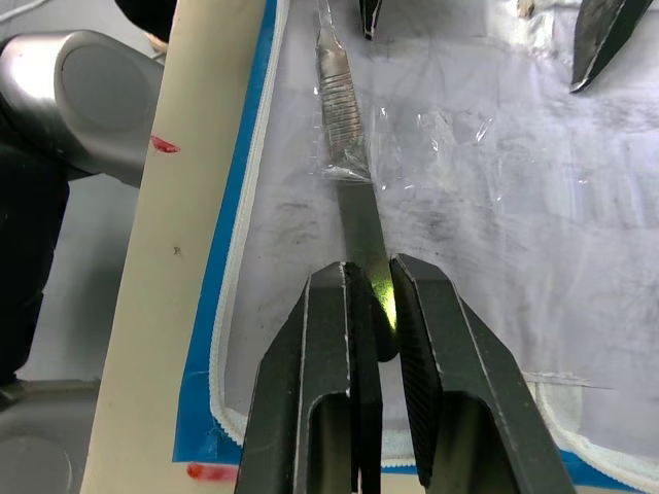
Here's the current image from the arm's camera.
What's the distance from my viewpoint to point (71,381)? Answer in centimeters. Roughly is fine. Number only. 26
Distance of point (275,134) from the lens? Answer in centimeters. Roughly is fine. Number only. 13
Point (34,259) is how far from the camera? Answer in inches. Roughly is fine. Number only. 9
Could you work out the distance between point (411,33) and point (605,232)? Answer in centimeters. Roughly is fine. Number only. 9
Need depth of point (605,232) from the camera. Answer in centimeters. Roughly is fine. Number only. 12
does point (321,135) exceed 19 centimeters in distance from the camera no
